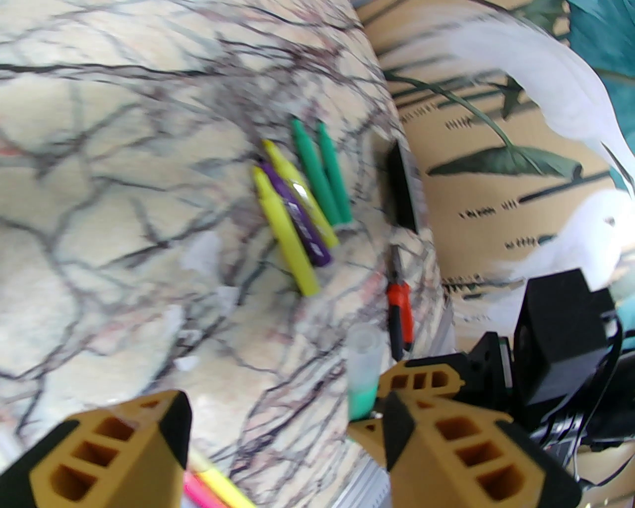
### Does the surface at <381, 99> lie farther from the camera than the surface at <38, 100>? (Y/N)
Y

### Does the surface at <136, 60> lie farther from the camera than the surface at <367, 184>? (Y/N)
N

### Does the surface at <481, 106> lie farther from the camera than the surface at <17, 351>? (Y/N)
Y

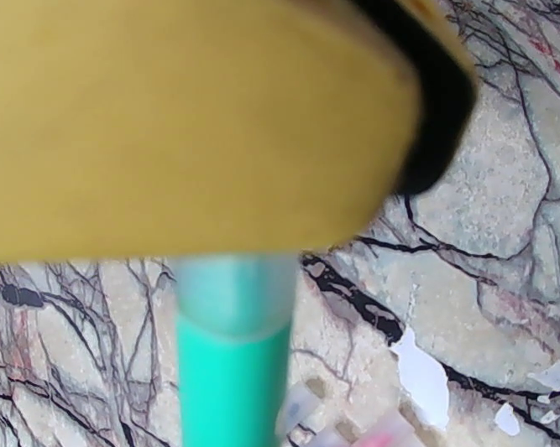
### Does the surface at <538, 329> lie farther from the camera than the surface at <247, 279>? (Y/N)
Y

### Does the surface at <54, 333> lie farther from the camera than the surface at <387, 273>? (Y/N)
Y

### Does the surface at <362, 435> lie farther from the camera than the surface at <250, 309>? (Y/N)
Y

